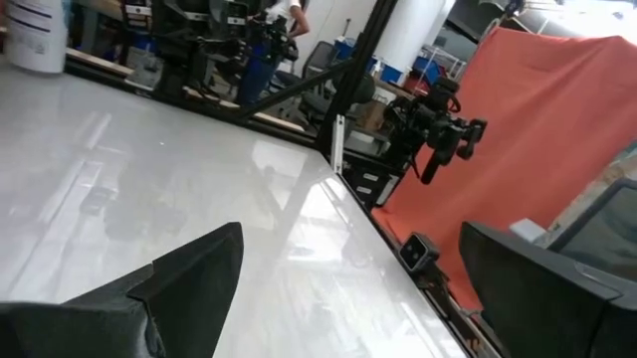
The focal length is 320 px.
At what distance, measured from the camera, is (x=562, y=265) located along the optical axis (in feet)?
0.236

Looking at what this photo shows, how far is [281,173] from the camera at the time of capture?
61.3 cm

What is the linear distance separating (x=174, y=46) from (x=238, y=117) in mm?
200

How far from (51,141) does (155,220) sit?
176mm

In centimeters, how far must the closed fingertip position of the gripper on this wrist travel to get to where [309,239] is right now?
34.5

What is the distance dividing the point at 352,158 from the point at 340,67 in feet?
0.805

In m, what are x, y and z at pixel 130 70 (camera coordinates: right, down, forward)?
(-0.442, -0.261, 0.741)

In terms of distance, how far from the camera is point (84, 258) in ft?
0.869

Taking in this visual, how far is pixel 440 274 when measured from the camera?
445 millimetres

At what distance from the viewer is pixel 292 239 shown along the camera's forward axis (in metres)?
0.430

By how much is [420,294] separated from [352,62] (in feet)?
1.852

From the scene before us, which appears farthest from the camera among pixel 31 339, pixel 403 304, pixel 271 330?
pixel 403 304

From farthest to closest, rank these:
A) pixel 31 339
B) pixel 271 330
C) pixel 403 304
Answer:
pixel 403 304 > pixel 271 330 > pixel 31 339

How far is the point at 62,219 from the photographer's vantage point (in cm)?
28.9

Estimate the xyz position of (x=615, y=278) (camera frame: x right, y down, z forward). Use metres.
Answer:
(0.061, 0.020, 0.066)

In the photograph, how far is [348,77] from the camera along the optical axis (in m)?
0.792

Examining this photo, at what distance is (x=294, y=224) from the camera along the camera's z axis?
466 mm

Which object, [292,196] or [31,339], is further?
[292,196]

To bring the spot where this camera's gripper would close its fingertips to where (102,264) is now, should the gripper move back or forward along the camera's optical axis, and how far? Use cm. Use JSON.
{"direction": "forward", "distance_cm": 15.9}

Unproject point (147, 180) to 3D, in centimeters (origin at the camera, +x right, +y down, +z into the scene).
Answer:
(-21.8, -0.3, 40.2)

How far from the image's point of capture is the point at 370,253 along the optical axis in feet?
1.599

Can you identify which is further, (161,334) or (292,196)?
(292,196)

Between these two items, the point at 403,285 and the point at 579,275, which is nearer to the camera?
the point at 579,275

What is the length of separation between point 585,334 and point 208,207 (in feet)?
1.314

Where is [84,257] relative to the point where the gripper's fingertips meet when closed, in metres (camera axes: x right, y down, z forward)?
(-0.208, 0.043, 0.156)

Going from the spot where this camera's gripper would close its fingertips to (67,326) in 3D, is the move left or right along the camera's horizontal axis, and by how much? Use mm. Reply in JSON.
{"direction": "left", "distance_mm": 44}

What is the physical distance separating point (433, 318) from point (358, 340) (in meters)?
0.135
